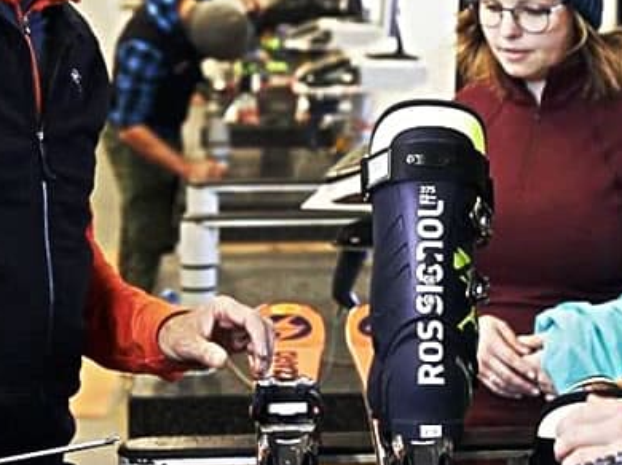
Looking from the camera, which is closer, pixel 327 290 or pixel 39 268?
pixel 39 268

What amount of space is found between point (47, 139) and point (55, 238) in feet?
0.36

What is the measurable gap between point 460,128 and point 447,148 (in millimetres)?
52

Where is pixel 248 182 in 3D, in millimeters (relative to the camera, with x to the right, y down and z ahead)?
(-197, -158, 5484)

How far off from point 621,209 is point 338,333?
1390 millimetres

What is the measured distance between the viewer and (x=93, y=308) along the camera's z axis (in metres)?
2.14

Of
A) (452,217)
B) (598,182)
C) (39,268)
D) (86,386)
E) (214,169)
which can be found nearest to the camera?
(452,217)

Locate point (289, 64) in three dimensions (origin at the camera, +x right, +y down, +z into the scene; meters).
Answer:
(-0.09, -0.73, 7.51)

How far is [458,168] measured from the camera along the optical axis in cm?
151

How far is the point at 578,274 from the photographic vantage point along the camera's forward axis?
2444mm

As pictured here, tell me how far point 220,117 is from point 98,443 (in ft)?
20.6

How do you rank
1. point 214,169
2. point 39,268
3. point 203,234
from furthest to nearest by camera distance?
point 214,169 → point 203,234 → point 39,268

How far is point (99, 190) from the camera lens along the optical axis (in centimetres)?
1209

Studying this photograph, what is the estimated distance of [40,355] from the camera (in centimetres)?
193

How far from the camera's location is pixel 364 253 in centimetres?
397

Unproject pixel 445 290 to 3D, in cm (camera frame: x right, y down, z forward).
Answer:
(11, 5, 147)

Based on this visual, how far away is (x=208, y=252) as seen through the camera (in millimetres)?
4233

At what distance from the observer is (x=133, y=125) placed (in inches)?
255

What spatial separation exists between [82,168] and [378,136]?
498mm

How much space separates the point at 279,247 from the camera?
5564 millimetres

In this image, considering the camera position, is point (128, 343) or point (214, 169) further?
point (214, 169)

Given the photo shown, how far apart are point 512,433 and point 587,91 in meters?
0.83

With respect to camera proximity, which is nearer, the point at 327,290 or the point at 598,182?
the point at 598,182
